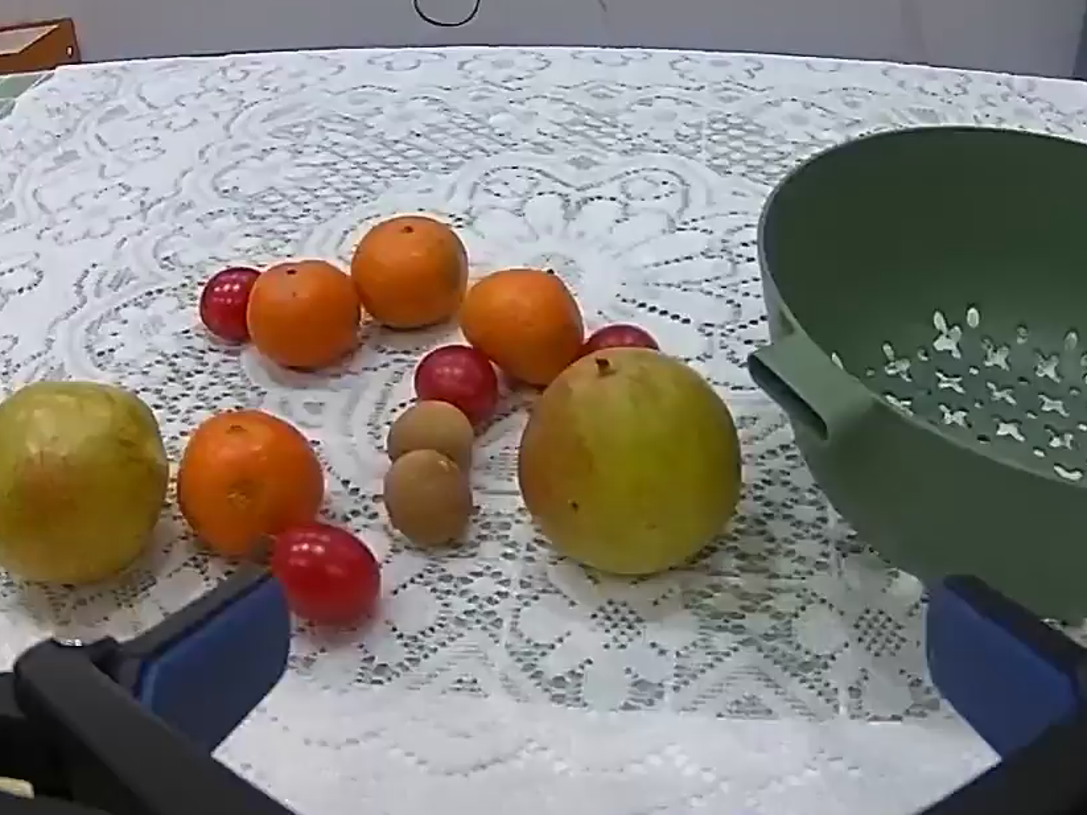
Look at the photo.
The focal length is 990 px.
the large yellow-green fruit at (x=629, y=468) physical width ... 62 mm.
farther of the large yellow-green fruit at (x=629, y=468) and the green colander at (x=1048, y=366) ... The green colander.
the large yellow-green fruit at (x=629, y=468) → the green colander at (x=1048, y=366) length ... 205 mm.
